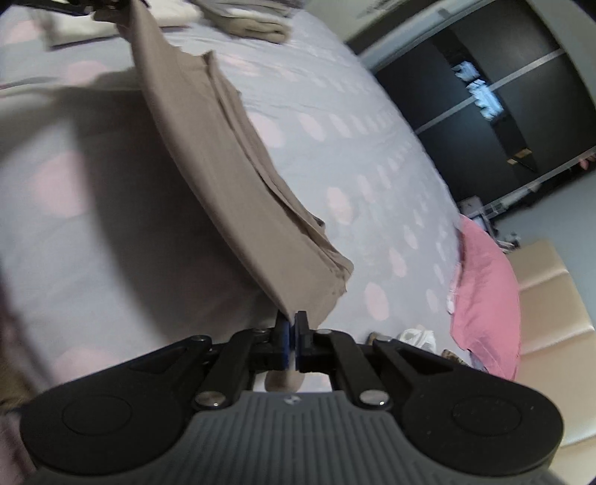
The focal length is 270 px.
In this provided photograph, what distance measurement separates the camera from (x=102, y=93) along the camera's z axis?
0.762ft

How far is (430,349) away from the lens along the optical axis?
17.20 inches

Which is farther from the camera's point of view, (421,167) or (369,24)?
(369,24)

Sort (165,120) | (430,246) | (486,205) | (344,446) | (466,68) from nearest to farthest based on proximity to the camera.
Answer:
1. (344,446)
2. (165,120)
3. (430,246)
4. (466,68)
5. (486,205)

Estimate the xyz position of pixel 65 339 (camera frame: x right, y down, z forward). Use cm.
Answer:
(-17.4, 6.7, 15.4)

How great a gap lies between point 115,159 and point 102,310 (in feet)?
0.485

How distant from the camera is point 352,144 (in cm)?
64.0

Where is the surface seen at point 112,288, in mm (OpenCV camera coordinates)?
(-149, 30, 198)

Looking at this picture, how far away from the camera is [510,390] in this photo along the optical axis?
4.8cm

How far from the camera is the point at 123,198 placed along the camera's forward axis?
0.227m

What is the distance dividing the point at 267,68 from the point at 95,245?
19.95 inches

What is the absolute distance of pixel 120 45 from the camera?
263mm

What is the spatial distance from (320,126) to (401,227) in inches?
12.30

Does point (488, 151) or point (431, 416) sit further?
point (488, 151)

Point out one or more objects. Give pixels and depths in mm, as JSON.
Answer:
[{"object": "pink pillow", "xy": [484, 298], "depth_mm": 763}]

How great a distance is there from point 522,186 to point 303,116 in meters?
2.408

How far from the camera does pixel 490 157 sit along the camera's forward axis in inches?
73.70

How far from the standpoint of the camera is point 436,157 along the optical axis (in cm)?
212.2
